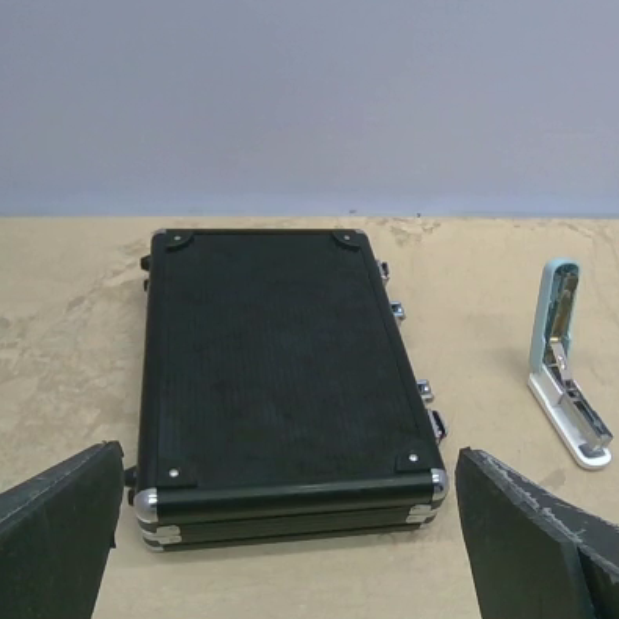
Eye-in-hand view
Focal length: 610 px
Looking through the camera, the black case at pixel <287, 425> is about forty-two centimetres away.
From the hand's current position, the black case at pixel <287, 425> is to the left.
